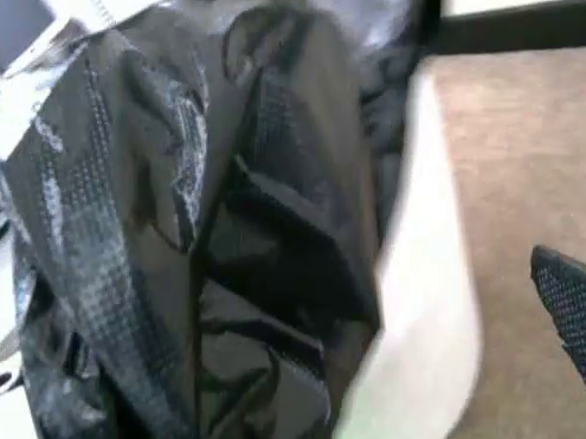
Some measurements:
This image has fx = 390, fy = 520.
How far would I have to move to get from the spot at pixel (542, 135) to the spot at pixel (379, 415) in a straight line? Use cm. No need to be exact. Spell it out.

thirty-five centimetres

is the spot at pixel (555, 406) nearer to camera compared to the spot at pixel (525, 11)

yes

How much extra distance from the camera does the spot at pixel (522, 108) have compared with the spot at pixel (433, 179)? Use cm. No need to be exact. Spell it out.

twenty-five centimetres

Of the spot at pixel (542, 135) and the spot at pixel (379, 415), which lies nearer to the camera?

the spot at pixel (379, 415)

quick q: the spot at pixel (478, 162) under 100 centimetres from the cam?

yes

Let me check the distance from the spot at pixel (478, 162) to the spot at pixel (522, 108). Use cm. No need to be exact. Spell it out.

eight centimetres

